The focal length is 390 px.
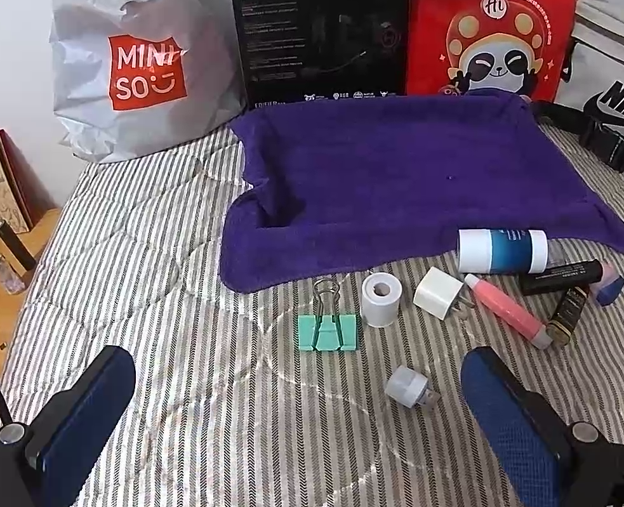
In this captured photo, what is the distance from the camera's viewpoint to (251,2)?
371mm

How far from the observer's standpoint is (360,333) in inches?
11.09

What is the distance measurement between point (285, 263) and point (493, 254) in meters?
0.165

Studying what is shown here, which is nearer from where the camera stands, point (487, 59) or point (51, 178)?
point (487, 59)

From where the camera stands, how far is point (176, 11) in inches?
12.19

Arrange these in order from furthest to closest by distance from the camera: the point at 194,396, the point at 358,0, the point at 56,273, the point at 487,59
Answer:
the point at 487,59
the point at 358,0
the point at 56,273
the point at 194,396

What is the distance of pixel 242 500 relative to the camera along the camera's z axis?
0.671 ft

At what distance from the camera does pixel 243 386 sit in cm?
25.9

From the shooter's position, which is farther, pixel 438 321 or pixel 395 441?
pixel 438 321

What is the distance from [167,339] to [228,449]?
0.101 meters

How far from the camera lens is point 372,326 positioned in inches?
11.20

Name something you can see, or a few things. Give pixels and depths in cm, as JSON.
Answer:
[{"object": "purple towel", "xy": [406, 172], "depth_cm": 39.0}, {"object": "white plug", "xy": [438, 294], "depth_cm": 27.2}, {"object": "green binder clip", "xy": [327, 330], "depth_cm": 28.0}, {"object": "white roll", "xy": [381, 297], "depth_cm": 26.8}, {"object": "small grey adapter", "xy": [407, 388], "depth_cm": 23.0}, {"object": "blue-white bottle", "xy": [501, 251], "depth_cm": 28.2}]

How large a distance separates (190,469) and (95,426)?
0.174 meters

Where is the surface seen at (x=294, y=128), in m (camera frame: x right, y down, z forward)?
(-0.020, -0.144, 0.432)

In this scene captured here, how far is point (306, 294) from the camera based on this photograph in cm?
30.6

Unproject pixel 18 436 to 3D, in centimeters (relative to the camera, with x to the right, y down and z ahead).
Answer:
(-6.2, 4.1, 5.9)

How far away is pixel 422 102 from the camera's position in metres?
0.432

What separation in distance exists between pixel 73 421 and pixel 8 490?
0.083ft
